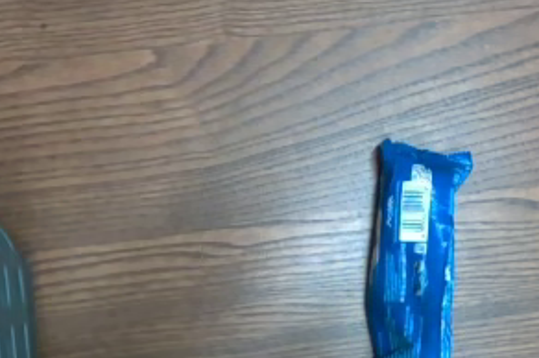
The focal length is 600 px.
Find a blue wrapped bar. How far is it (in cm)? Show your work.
Pixel: (416, 296)
Endpoints: (365, 294), (452, 297)
Size in the image = √((452 - 365)² + (297 - 294)²) = 87 px
Real size ≈ 5.3 cm
Distance = focal length × real size / size in the image = 600 × 5.3 / 87 = 36.6 cm
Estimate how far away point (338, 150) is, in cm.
39.6
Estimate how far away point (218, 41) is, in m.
0.40
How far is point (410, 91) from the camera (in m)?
0.40
